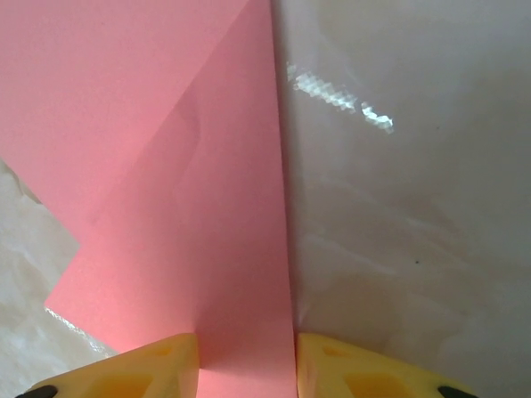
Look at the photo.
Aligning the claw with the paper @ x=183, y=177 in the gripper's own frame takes 1.7 cm to the left and 4.2 cm up.
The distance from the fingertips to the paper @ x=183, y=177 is 4.9 cm.
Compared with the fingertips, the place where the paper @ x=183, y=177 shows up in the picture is higher.
